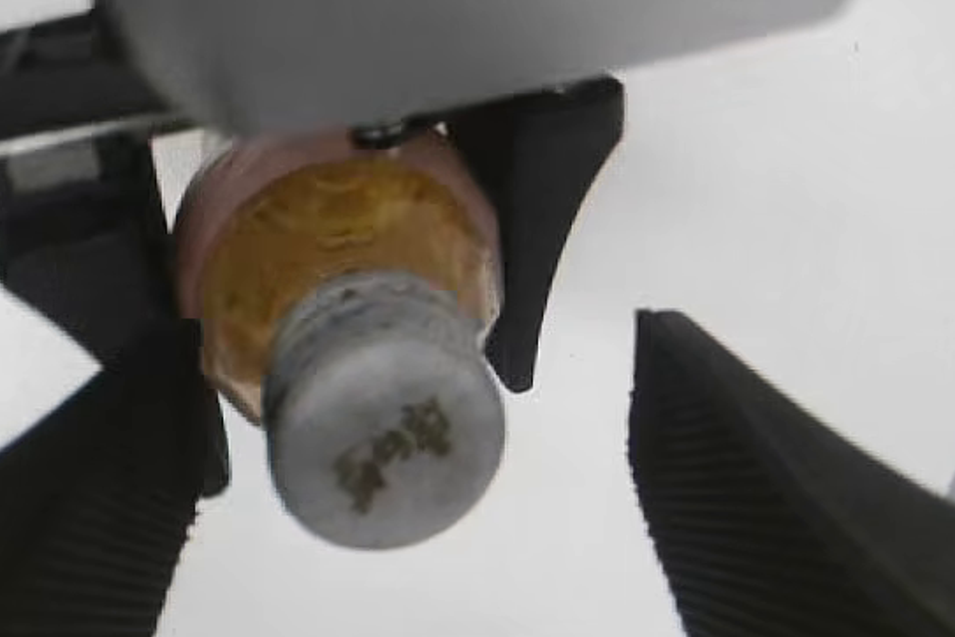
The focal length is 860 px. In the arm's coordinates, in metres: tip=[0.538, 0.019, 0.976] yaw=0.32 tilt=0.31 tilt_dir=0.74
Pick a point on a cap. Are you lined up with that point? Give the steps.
Cap: pixel (380, 431)
Going straight down, the gripper lands at: (425, 382)
Gap right in the image ≈ -0.010 m
Gap up in the image ≈ 0.003 m
Image right, in the arm's axes = (cos(yaw), sin(yaw)) = (cos(0.32), sin(0.32)) = (0.949, 0.315)
Image up, in the arm's axes = (-sin(yaw), cos(yaw)) = (-0.315, 0.949)
Move = gap right * image right + gap up * image up = -0.010 * (0.949, 0.315) + 0.003 * (-0.315, 0.949) = (-0.010, 0.000) m
Goal = tip + move = (0.538, 0.019) + (-0.010, 0.000) = (0.528, 0.019) m
Distance to move = sqrt((-0.010)^2 + 0.000^2) = 0.010 m
Lined up (within 0.02 m)? 0.010 < 0.02, so yes
